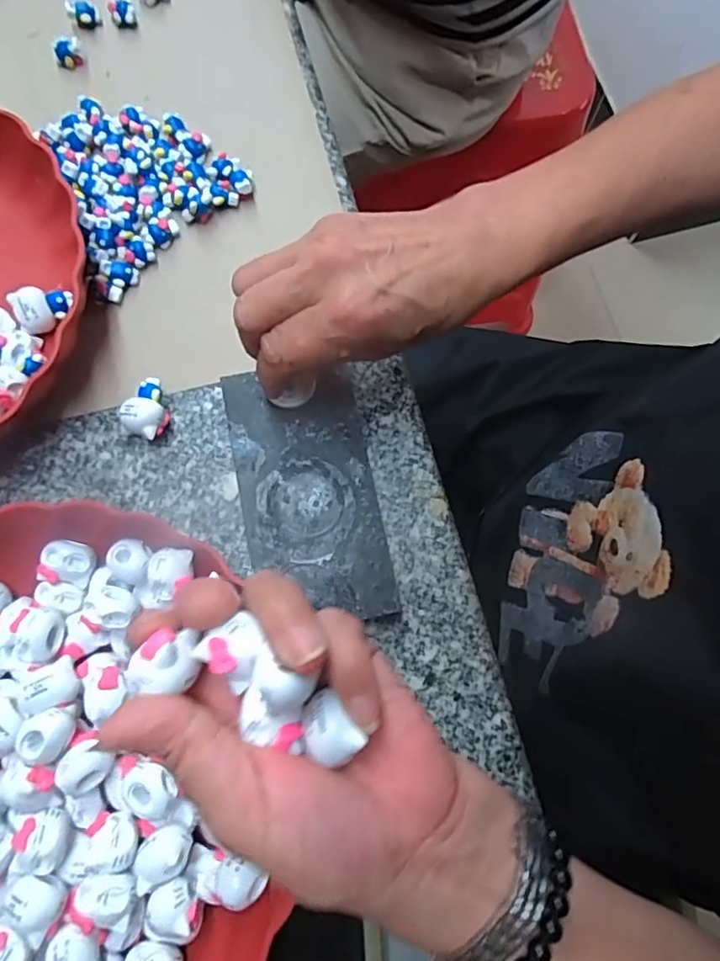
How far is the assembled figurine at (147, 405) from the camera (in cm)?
32.0
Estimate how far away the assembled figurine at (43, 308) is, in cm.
33.0
